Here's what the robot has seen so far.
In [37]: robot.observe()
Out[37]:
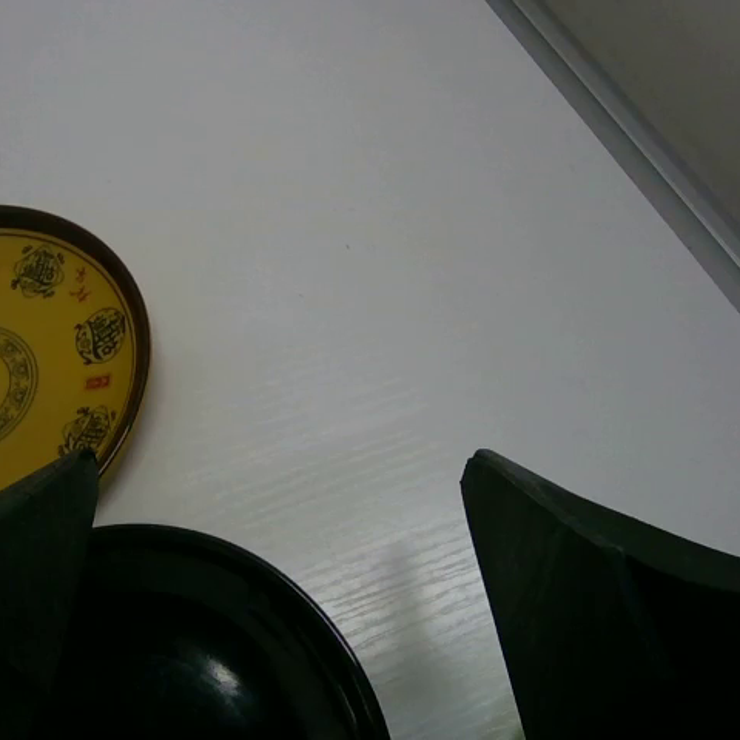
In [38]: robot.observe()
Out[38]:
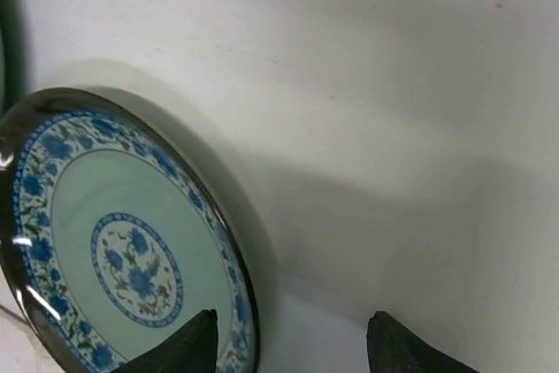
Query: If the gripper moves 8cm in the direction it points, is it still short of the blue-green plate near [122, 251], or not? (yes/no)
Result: No
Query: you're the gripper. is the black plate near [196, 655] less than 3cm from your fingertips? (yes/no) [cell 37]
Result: No
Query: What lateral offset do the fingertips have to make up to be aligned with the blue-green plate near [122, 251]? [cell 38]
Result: Left 7.5cm
